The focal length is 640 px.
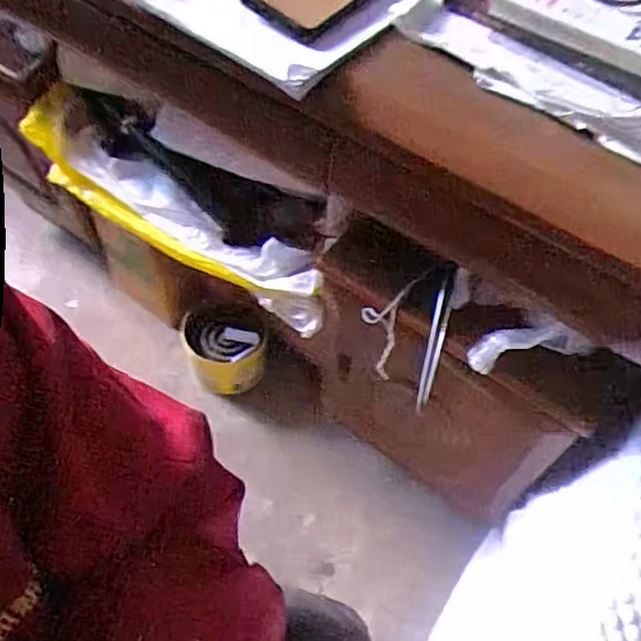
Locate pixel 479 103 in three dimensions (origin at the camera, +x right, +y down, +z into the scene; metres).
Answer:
(0.117, -0.160, 0.469)

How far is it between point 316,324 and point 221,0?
0.354 meters

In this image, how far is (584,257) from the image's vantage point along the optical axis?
42.6 cm

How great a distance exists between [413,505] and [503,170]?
64.3 centimetres

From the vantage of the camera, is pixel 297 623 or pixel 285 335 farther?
pixel 285 335

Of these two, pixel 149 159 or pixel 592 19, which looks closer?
pixel 592 19

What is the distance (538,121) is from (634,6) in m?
0.119

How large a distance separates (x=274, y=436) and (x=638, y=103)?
0.745 meters

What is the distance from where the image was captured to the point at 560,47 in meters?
0.468

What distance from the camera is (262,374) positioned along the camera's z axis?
104.4cm

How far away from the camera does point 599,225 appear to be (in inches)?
16.40

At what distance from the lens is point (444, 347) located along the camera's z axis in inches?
24.42

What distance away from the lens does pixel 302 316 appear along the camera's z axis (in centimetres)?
73.9

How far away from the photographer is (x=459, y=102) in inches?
18.53

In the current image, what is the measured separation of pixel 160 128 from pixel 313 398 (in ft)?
1.542

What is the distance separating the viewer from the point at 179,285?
3.494ft

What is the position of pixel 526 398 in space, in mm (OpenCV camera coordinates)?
(195, 74, 604)

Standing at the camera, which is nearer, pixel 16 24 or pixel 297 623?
pixel 297 623

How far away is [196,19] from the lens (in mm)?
510

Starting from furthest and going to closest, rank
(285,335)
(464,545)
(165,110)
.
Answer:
(285,335)
(464,545)
(165,110)

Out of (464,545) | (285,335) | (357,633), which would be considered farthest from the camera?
(285,335)

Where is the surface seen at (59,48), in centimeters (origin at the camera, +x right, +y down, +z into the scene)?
(-32.0, -33.4, 78.1)
